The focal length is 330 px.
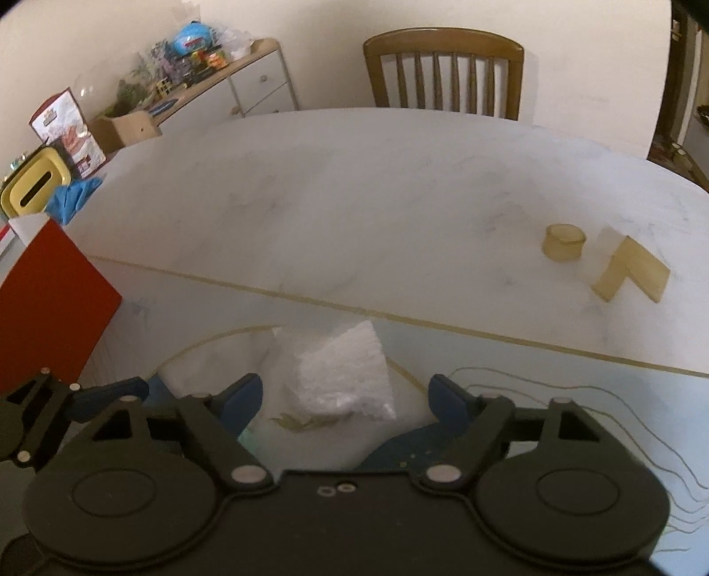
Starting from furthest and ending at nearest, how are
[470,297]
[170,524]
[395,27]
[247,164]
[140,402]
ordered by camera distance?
[395,27]
[247,164]
[470,297]
[140,402]
[170,524]

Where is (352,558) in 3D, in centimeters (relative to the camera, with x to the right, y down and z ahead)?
(0.1, 3.7, 3.7)

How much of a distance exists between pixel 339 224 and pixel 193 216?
164 mm

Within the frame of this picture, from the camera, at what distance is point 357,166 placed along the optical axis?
0.29 m

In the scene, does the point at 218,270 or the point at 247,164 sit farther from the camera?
the point at 247,164

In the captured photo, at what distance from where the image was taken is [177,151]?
43.9 centimetres

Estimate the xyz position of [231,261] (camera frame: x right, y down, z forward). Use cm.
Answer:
(-9.3, -3.2, 25.0)

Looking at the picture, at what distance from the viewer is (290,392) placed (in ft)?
0.57

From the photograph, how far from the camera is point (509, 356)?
0.532 ft

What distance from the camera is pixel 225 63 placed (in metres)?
0.76

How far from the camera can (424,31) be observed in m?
0.64

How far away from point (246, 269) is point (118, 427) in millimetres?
179

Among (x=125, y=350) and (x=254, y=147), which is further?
(x=254, y=147)

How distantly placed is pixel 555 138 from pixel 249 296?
0.35 metres

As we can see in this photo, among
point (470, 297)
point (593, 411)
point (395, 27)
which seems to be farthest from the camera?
point (395, 27)

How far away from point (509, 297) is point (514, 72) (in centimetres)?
82.2

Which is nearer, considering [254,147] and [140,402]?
[140,402]

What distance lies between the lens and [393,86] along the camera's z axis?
32.32 inches

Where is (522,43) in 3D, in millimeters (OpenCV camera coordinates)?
(494, -728, 612)

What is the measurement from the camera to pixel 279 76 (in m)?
0.90

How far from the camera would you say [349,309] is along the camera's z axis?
0.658ft

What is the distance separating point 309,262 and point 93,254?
1.024 ft

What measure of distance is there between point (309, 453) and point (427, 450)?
0.192 feet
